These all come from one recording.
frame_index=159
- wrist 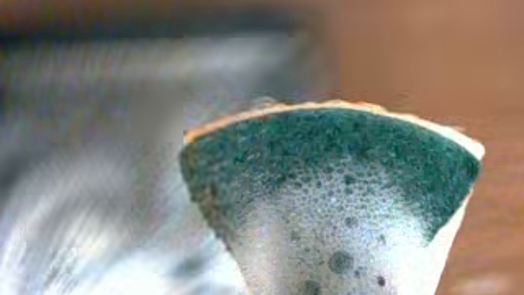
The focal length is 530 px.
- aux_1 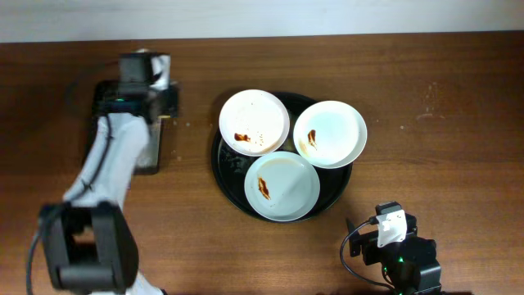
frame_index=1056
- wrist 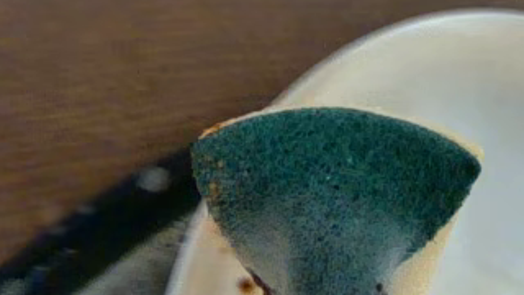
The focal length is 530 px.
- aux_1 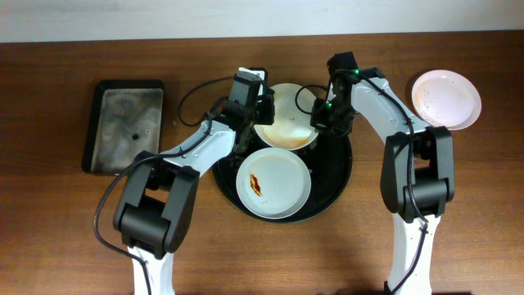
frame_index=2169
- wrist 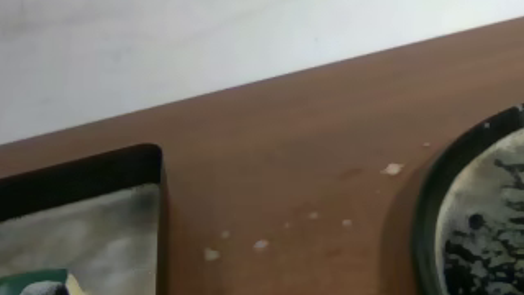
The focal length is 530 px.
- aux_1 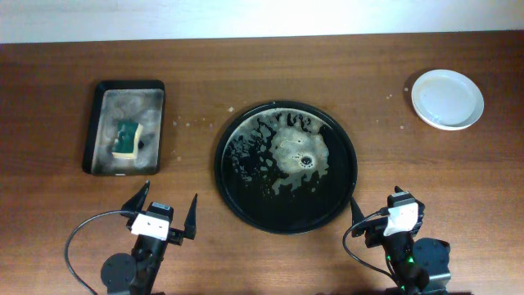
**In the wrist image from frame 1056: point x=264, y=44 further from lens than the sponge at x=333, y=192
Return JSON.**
{"value": true}

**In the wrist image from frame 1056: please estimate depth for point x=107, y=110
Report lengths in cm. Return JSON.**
{"value_cm": 16.9}

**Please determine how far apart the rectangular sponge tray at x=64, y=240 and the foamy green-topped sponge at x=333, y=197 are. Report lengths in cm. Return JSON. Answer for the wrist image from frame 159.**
{"value_cm": 21.0}

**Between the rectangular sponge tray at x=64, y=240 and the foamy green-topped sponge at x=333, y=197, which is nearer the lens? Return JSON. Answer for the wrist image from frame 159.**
{"value": "foamy green-topped sponge"}

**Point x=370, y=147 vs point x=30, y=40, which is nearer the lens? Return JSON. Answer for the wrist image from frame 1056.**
{"value": "point x=370, y=147"}

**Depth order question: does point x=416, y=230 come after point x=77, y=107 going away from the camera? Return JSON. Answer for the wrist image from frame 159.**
{"value": false}

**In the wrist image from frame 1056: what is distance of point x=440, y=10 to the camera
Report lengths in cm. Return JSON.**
{"value_cm": 19.5}

